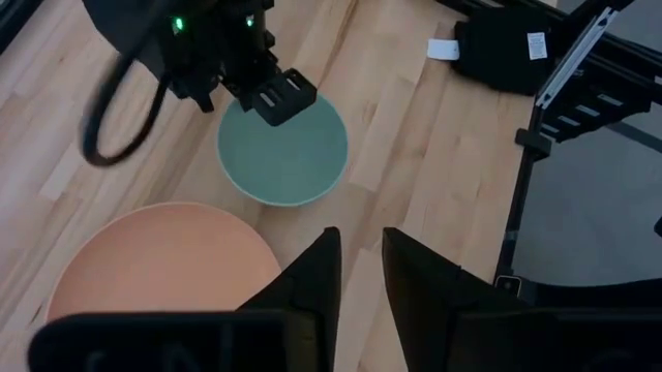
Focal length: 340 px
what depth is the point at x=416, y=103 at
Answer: 51.8cm.
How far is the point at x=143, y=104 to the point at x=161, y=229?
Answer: 17.2cm.
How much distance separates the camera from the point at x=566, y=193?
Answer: 130.2cm.
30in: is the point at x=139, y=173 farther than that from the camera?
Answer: No.
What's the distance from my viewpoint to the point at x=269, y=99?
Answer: 29.7cm.
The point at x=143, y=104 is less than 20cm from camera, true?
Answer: No.
